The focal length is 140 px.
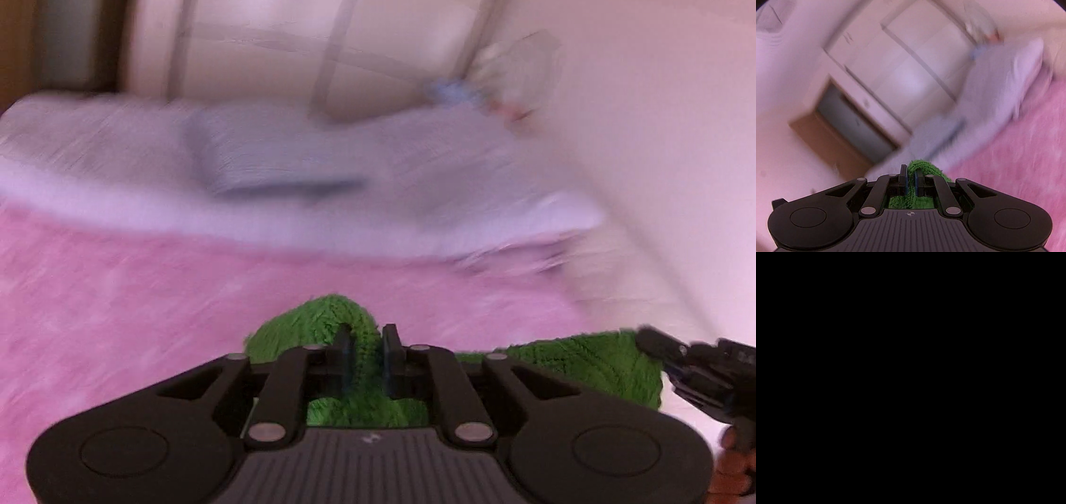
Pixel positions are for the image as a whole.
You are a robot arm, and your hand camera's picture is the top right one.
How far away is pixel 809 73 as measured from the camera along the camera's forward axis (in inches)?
75.76

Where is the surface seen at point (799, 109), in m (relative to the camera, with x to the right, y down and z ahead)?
(-1.968, -0.466, 2.017)

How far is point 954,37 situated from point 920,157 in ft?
6.037

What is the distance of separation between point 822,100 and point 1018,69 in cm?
281.1

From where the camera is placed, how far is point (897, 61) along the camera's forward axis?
1.970m

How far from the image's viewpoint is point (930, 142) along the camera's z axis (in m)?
0.909

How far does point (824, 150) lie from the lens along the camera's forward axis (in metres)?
2.004

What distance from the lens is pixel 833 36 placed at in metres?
1.767

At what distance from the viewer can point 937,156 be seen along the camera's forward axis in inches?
33.46

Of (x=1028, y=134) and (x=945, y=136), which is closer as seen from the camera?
(x=1028, y=134)

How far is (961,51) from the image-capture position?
1.789 meters

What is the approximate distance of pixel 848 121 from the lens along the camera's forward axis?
2.444 metres

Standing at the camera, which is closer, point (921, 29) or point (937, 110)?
point (921, 29)

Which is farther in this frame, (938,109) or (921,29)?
(938,109)

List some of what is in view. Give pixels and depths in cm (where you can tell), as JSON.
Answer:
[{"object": "wardrobe", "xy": [891, 64], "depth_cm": 199.4}, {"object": "knit", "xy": [922, 170]}]

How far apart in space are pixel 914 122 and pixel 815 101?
1.914 m

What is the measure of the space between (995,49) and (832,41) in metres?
2.383

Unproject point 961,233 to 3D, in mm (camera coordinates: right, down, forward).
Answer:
(20, 37, 43)
